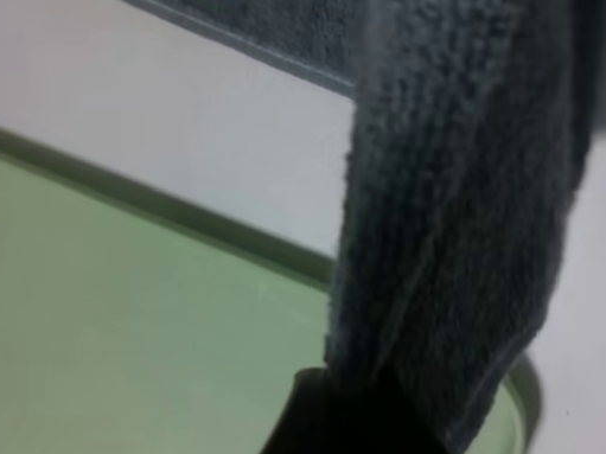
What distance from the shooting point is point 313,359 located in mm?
308

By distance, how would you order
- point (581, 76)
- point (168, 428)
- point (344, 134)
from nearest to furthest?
point (581, 76), point (344, 134), point (168, 428)

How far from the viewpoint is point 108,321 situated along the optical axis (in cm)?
35.5

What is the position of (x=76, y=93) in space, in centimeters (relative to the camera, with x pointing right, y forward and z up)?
(-9.8, 31.7, 5.8)

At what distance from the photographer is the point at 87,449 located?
396 millimetres

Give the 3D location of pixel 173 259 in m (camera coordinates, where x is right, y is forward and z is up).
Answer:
(-0.058, 0.323, -0.014)

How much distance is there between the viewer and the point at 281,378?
319 mm

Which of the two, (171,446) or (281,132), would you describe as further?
(171,446)

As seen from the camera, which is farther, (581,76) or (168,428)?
(168,428)

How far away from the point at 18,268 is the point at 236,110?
0.527ft

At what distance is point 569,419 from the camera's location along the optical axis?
0.871ft

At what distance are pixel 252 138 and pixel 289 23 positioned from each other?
50 millimetres

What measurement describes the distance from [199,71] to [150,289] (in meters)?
0.107

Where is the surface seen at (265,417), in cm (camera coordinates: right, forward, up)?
(-1.7, 33.1, -8.8)

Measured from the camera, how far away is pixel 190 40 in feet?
0.931

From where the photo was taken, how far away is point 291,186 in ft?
0.935

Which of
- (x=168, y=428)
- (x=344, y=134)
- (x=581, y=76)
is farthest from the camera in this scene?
(x=168, y=428)

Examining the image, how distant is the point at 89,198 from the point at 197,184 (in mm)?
60

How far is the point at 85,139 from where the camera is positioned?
0.324 m

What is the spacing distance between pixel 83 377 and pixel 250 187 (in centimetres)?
15.7

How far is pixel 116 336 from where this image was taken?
356 millimetres

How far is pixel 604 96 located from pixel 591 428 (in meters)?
0.121
